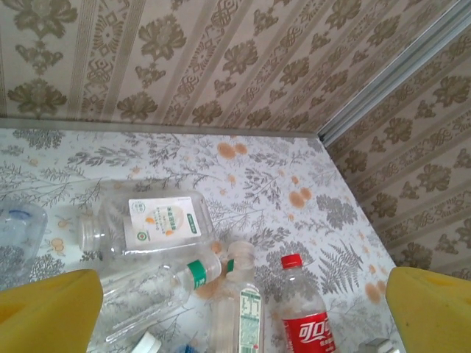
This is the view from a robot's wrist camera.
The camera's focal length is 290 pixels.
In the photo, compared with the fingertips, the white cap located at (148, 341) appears lower.
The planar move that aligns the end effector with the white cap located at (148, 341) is 3.7 inches left and 8.2 inches down.
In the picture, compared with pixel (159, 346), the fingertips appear higher.
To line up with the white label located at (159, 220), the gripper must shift left.
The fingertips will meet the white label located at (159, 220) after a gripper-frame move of 4.1 inches left, 5.4 inches down and 9.2 inches forward.
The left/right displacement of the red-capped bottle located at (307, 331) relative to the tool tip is 3.4 inches right.
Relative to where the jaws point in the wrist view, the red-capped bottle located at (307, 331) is 10.2 inches down.
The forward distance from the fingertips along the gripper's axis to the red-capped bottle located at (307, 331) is 6.6 inches.
